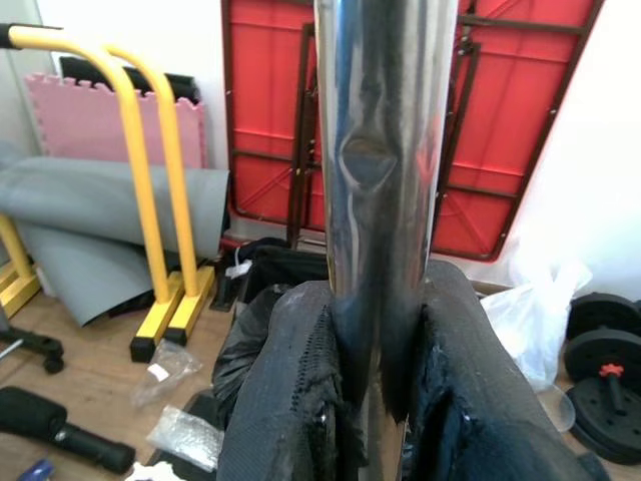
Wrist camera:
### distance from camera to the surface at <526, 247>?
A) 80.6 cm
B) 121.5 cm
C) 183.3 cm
B

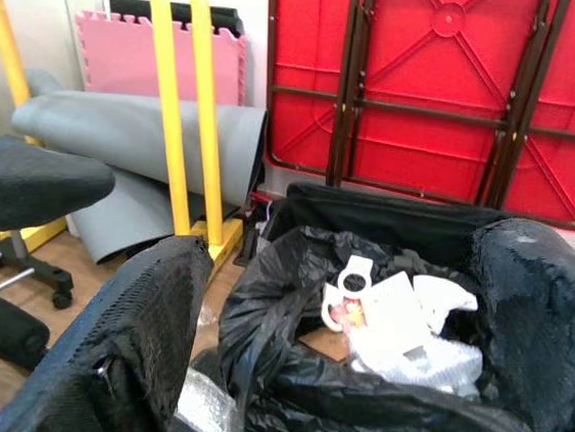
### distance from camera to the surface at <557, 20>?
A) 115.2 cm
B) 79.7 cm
B

